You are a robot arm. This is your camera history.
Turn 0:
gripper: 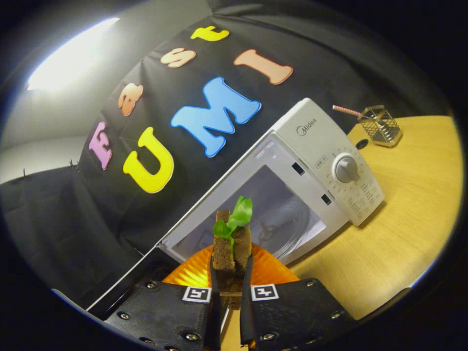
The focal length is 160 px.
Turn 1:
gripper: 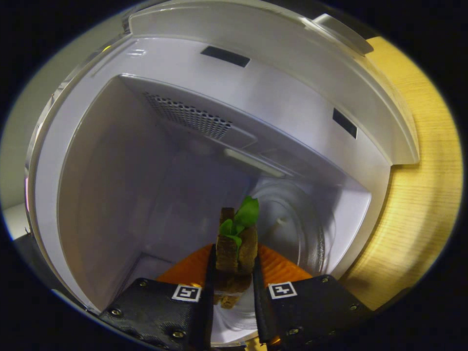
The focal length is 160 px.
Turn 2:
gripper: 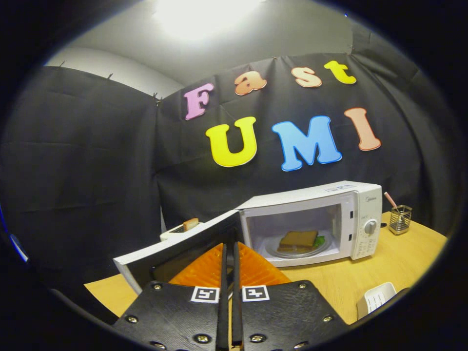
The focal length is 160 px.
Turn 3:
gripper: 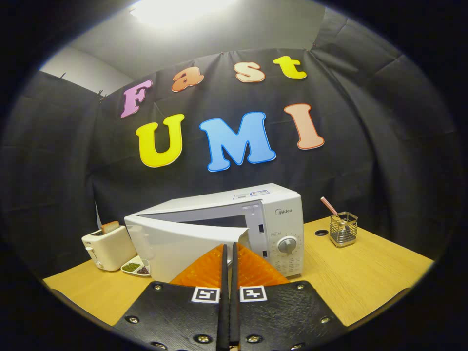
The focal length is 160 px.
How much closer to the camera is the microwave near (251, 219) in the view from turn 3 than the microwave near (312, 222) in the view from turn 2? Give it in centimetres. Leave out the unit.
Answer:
24.5
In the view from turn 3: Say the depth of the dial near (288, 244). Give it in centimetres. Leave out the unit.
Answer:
27.7
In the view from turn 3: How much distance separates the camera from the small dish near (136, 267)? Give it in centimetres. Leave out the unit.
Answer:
41.0
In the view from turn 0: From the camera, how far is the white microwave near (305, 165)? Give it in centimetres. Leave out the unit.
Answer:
20.8
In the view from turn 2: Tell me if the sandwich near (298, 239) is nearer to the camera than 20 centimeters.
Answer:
No.
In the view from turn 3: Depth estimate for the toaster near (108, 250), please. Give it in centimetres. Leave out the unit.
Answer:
38.0
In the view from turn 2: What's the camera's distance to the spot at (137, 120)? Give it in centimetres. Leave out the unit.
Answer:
96.8
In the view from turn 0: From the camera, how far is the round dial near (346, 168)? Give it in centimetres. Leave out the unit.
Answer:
18.0
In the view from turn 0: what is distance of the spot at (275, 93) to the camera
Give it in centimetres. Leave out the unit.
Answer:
57.8
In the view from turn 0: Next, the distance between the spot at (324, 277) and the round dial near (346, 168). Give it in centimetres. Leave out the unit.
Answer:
21.0
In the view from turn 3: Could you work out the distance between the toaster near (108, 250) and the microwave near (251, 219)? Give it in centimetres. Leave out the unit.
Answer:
53.4
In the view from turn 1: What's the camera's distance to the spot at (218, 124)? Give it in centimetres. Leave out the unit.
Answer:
8.7
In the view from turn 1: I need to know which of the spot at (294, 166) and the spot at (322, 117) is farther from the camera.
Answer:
spot at (294, 166)
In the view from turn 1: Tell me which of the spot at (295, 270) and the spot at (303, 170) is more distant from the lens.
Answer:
spot at (303, 170)
